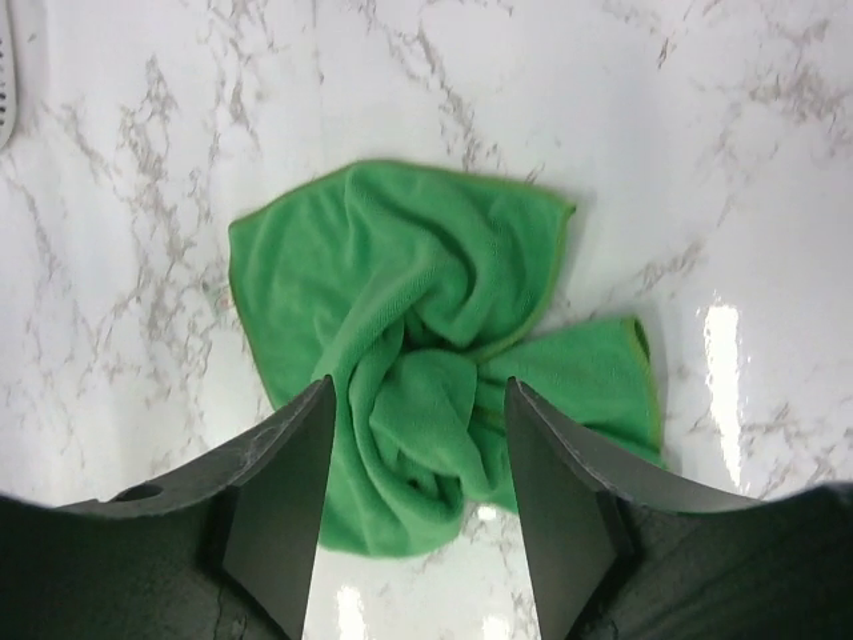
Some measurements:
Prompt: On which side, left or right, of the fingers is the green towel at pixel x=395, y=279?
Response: Left

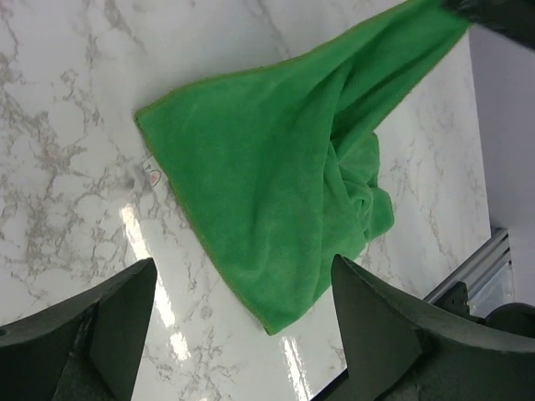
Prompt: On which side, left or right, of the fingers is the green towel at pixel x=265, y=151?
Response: Right

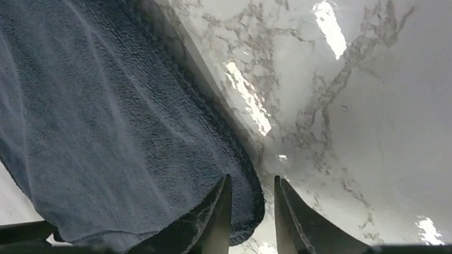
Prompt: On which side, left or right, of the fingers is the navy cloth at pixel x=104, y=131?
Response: Left

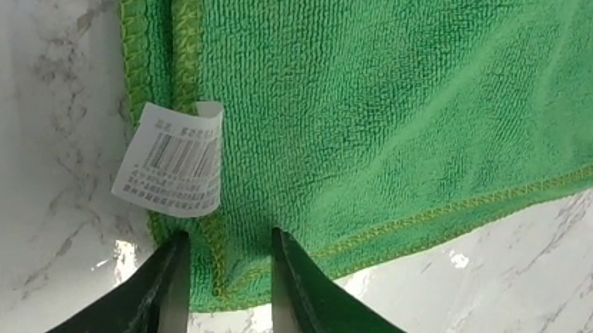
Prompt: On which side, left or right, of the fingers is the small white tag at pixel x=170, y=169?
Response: Left

